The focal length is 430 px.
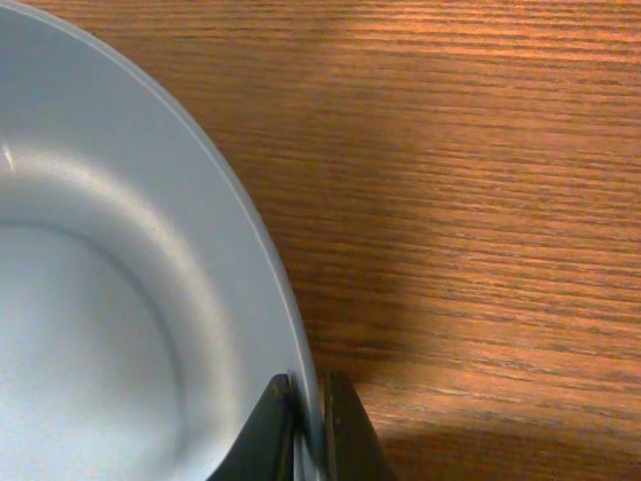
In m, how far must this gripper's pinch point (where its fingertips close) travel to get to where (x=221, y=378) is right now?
0.033

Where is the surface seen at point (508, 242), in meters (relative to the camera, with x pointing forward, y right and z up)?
(0.124, 0.052, -0.001)

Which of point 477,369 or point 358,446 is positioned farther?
point 477,369

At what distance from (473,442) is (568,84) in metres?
0.105

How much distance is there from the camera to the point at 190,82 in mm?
135

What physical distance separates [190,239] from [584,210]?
11.0 centimetres

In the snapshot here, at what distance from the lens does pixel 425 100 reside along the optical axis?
13.1cm

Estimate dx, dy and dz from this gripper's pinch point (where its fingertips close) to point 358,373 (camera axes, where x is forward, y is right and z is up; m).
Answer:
(0.026, 0.016, -0.002)

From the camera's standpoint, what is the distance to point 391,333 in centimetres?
12.2

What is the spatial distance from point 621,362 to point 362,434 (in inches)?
3.45

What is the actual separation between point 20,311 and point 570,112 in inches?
6.87

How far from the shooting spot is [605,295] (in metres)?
0.121

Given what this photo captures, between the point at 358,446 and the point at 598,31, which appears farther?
the point at 598,31

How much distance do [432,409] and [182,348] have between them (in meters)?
0.071

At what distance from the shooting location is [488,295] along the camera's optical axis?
0.122 m

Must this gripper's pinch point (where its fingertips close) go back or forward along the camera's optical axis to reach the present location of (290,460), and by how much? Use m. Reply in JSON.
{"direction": "back", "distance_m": 0.023}

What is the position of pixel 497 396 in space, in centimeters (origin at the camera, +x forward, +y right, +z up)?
(11.8, 4.7, -4.2)

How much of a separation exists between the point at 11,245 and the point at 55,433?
59 millimetres

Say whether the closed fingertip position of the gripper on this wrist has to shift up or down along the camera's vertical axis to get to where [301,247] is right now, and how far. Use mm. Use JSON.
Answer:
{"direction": "up", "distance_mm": 32}

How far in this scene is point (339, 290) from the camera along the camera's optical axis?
12.4cm

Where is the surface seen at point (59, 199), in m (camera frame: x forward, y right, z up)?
(0.127, -0.079, 0.012)

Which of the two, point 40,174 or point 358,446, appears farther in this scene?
point 40,174

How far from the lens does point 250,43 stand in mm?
136

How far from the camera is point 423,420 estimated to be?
0.118 metres

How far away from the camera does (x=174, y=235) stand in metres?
0.119
